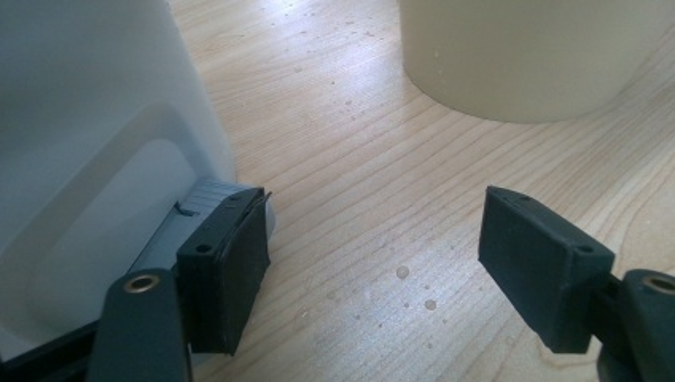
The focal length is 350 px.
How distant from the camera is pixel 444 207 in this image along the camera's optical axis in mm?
161

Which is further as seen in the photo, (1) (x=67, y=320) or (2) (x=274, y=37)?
(2) (x=274, y=37)

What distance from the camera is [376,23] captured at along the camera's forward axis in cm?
26.8

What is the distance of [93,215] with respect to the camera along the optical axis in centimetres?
10.1

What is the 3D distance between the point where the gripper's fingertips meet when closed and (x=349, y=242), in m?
0.045

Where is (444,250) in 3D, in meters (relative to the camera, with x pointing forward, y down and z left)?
(0.148, 0.025, -0.046)

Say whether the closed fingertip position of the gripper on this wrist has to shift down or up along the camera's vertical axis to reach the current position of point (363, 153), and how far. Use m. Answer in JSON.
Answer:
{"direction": "up", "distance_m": 0.028}

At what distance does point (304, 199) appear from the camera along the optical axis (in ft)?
0.565

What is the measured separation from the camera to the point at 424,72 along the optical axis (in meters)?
0.203

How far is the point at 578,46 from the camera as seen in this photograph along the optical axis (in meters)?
0.154

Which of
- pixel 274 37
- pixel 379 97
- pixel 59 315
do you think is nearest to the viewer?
pixel 59 315

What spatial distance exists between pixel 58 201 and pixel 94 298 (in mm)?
40

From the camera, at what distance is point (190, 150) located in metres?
0.135

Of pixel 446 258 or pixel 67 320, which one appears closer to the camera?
pixel 67 320

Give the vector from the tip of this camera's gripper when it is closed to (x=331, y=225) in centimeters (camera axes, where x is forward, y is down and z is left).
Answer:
(4.8, 0.8, 1.2)

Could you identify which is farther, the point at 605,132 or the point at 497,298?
the point at 605,132

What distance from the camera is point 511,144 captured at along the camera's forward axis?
18.1cm

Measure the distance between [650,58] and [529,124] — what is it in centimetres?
10.1

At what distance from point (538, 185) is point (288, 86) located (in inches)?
6.25

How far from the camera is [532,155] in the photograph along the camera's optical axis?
17.6 cm

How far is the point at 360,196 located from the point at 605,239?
107 mm

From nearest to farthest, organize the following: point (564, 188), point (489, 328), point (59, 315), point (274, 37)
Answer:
point (59, 315) < point (489, 328) < point (564, 188) < point (274, 37)

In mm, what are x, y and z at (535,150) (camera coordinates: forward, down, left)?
(177, -21, -102)

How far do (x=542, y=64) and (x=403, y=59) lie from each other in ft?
0.284

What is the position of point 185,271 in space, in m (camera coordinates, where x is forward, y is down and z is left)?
(0.068, 0.016, 0.030)

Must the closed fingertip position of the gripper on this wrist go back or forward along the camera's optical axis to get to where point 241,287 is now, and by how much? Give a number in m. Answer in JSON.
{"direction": "back", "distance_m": 0.034}

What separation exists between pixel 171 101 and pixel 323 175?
84 millimetres
